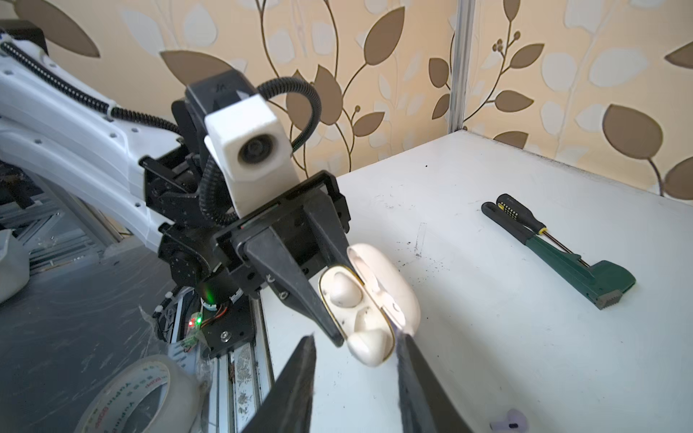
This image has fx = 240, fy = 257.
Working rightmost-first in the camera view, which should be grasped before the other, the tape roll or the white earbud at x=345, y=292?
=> the white earbud
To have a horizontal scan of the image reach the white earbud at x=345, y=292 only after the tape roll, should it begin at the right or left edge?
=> left
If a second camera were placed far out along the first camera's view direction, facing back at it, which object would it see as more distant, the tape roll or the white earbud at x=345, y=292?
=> the white earbud
